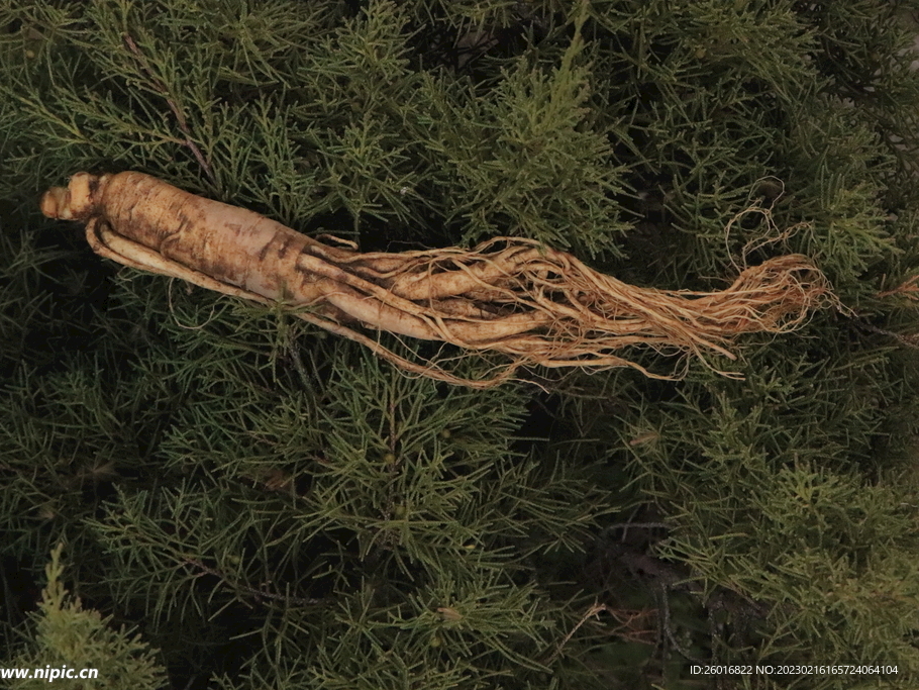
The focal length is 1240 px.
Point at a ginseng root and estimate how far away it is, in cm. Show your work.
Location: (431, 284)
Edges: (46, 215), (791, 327)
Size in the image = sqrt((791 - 46)^2 + (327 - 215)^2) = 753 px
Real size ≈ 26.0 cm
Distance from the camera = focal length * real size / size in the image = 1240 * 26.0 / 753 = 42.8 cm
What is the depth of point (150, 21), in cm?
42.7
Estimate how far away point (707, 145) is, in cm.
43.8
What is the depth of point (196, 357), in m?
0.46
